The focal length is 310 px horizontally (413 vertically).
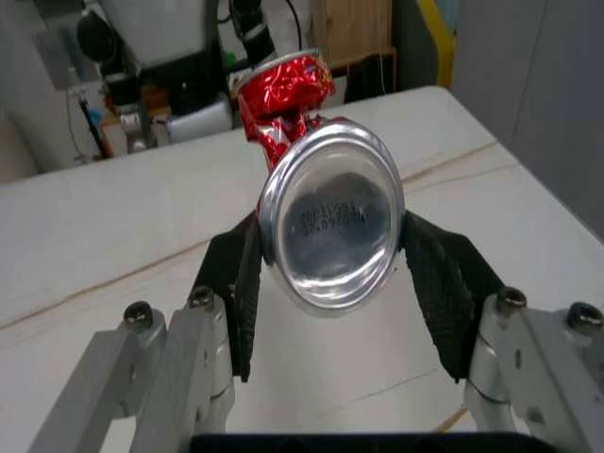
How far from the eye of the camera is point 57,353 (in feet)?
0.897

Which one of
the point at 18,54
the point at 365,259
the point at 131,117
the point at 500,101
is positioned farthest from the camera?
the point at 18,54

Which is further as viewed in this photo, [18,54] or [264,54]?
[18,54]

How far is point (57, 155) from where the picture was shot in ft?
7.038

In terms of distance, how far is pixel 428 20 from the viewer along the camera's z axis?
147.0 cm

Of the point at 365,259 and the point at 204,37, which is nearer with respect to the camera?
the point at 365,259

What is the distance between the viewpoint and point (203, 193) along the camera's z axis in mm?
403

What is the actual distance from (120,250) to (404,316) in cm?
31.5

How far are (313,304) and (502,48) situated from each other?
1.202m

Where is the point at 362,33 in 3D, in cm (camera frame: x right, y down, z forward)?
(36.9, -82.6, 173.4)

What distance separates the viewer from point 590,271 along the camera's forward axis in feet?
0.808

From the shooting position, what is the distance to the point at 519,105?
96.4cm

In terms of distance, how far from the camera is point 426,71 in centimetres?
151.2

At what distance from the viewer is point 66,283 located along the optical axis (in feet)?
1.082

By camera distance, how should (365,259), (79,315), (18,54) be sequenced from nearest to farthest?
(365,259)
(79,315)
(18,54)

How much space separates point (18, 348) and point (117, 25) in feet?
1.312

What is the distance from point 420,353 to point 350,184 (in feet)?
0.485

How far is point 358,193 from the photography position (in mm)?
127

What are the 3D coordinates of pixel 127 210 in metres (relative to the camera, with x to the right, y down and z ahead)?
(-0.227, -0.015, 0.404)

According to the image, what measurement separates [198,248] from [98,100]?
82.67 inches

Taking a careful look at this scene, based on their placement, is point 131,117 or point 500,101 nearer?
point 131,117

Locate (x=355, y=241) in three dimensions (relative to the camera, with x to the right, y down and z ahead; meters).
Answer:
(0.024, 0.005, 0.130)

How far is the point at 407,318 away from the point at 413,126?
258mm
